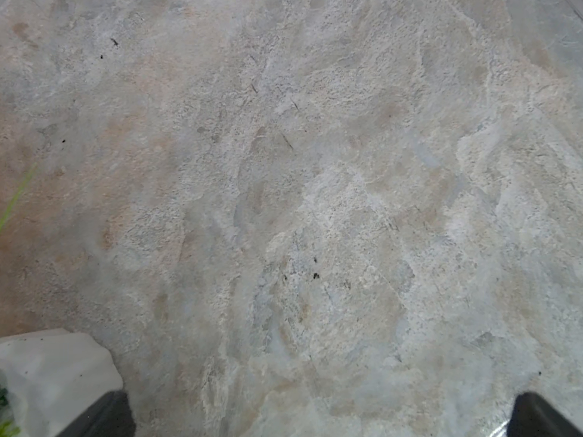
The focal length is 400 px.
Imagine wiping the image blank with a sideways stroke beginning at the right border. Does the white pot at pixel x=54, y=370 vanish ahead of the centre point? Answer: no
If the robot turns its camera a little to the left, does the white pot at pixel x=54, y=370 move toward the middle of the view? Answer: yes
